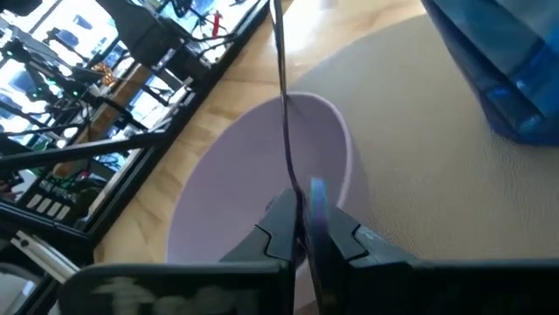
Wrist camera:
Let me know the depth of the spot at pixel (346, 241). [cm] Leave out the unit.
6.8
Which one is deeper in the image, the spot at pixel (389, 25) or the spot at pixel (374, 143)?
spot at pixel (389, 25)
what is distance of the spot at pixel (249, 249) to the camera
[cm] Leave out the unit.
6.2
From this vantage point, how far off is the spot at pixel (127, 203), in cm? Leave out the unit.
49.3
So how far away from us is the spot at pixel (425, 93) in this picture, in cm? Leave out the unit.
22.1
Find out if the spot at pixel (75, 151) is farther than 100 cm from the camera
no
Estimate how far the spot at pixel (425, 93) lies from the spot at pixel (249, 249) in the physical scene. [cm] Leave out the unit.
21.2
